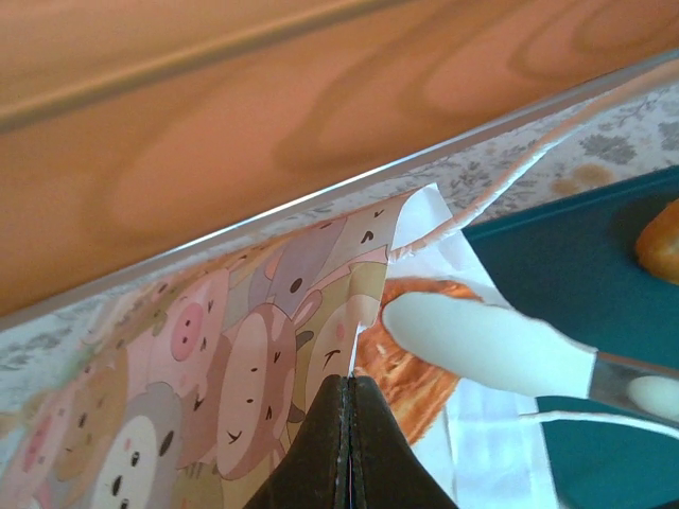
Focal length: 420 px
Judge whether the surface at (x=9, y=344) lies more than 9 in away from the camera.
yes
Judge whether the surface at (x=422, y=493) lies more than 5 in away from the camera.
no
Judge whether the surface at (x=555, y=243) lies more than 8.5 in away from the camera.
yes
Judge whether the surface at (x=571, y=261) lies more than 20 in away from the camera.
no
Judge whether the surface at (x=503, y=86) lies more than 46 in away from the camera.
no
Judge whether the surface at (x=345, y=400) lies more than 2.1 in away from the camera.
yes
